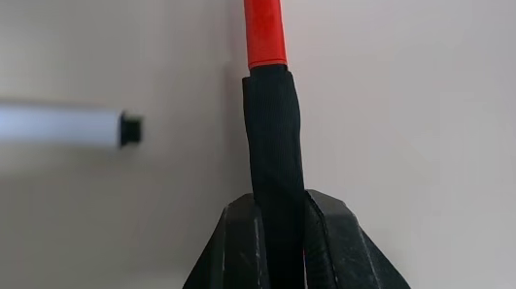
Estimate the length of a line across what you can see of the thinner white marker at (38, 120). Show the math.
True span ≈ 1.0 cm
Edge pixels: (37, 142), (39, 103)
Apparent span = √((39 - 37)² + (142 - 103)²) = 39 px
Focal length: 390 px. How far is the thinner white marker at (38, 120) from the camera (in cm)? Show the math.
Distance from the camera = focal length × true span / apparent span = 390 × 1.0 / 39 = 10.0 cm
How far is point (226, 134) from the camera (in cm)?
10.1
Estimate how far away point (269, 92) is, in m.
0.10
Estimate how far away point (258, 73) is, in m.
0.10
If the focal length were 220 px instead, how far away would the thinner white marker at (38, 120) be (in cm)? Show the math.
Distance from the camera = focal length × true span / apparent span = 220 × 1.0 / 39 = 5.6 cm
